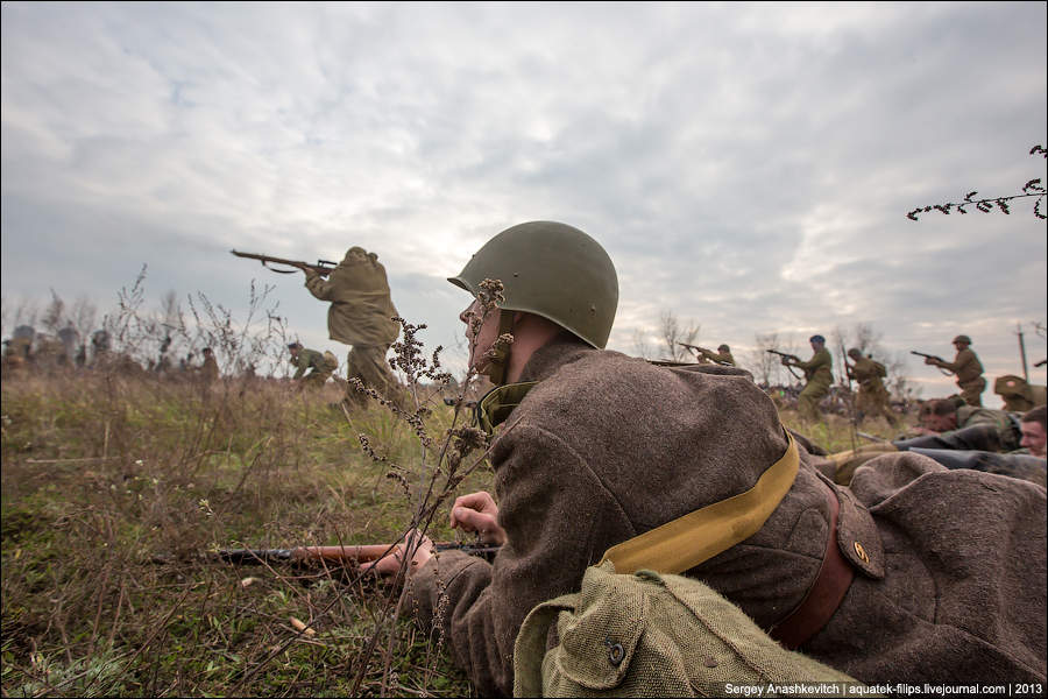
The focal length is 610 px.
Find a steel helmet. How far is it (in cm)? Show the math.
Pixel: (550, 276)
Edges: (479, 249), (617, 304)
Apparent span = √((617 - 479)² + (304 - 249)²) = 149 px
Real span ≈ 26.7 cm
Depth = focal length × real span / apparent span = 610 × 26.7 / 149 = 109.3 cm
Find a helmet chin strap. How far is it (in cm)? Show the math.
Pixel: (502, 352)
Edges: (495, 385), (508, 311)
Apparent span = √((508 - 495)² + (385 - 311)²) = 75 px
Real span ≈ 12.5 cm
Depth = focal length × real span / apparent span = 610 × 12.5 / 75 = 101.7 cm
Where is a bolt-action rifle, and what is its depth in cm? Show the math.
Pixel: (338, 553)
Edges: (210, 556), (498, 546)
Apparent span = √((498 - 210)² + (556 - 546)²) = 288 px
Real span ≈ 52.9 cm
Depth = focal length × real span / apparent span = 610 × 52.9 / 288 = 112.0 cm
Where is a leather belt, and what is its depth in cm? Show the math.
Pixel: (819, 590)
Edges: (795, 649), (836, 494)
Apparent span = √((836 - 795)² + (649 - 494)²) = 160 px
Real span ≈ 19.2 cm
Depth = focal length × real span / apparent span = 610 × 19.2 / 160 = 73.2 cm
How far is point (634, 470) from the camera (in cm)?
70.7
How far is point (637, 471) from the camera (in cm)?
70.8
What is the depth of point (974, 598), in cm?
70.7
